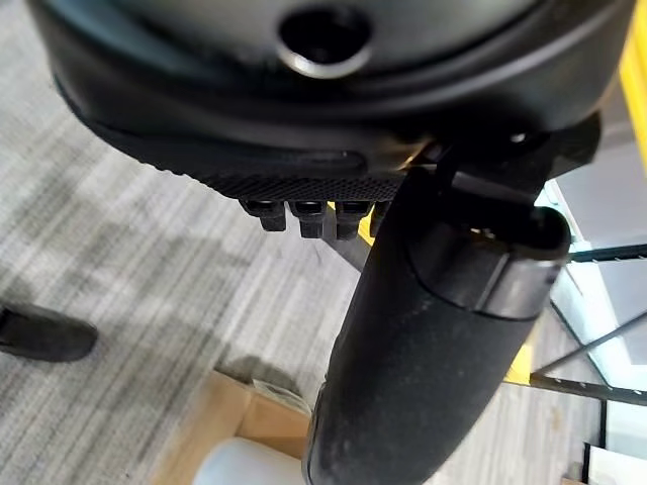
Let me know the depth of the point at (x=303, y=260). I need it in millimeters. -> It's 672 mm away.
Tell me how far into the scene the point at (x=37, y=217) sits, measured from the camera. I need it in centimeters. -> 44 cm.
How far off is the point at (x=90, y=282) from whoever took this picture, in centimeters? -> Around 46 cm.
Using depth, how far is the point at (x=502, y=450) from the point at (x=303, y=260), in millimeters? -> Estimated: 1093 mm.
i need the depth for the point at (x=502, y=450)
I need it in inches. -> The depth is 44 in.
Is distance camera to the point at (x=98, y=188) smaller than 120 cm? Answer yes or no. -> Yes.
